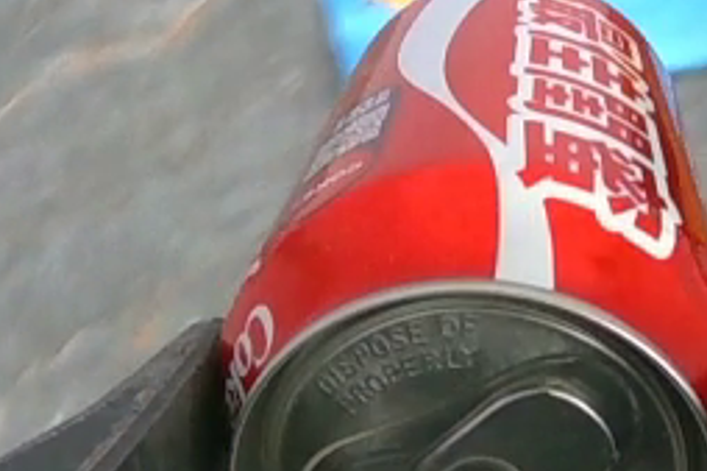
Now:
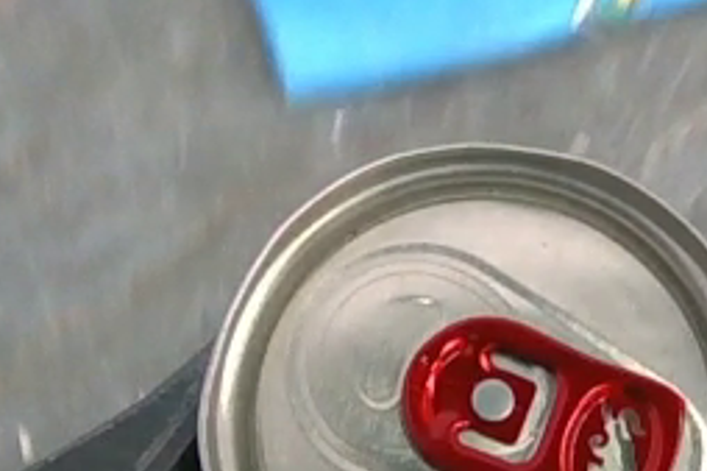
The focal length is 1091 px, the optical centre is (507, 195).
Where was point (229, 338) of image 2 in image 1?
moved
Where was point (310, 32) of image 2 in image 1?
hidden
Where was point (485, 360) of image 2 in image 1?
moved
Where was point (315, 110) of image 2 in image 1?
hidden
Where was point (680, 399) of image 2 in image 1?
moved
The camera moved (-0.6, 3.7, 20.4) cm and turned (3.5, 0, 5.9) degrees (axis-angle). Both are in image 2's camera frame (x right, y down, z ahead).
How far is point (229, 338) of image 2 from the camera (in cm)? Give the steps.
In image 1: it moved, so can't triangulate
Depth ≈ 9.9 cm
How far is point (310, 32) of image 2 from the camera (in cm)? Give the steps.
In image 1: hidden, so can't triangulate
Depth ≈ 35.8 cm
